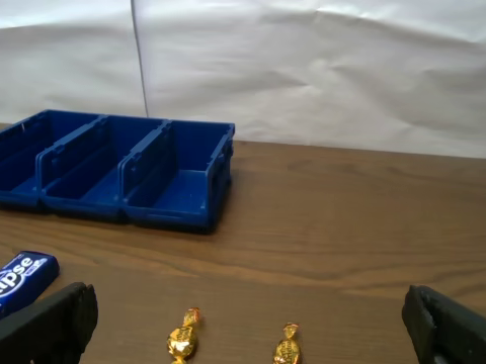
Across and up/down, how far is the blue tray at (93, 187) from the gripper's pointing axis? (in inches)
left by 9.0 in and down by 5.8 in
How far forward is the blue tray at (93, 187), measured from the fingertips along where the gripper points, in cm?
about 32.4 cm
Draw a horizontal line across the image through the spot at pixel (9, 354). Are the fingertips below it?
no
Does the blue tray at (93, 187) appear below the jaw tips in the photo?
no
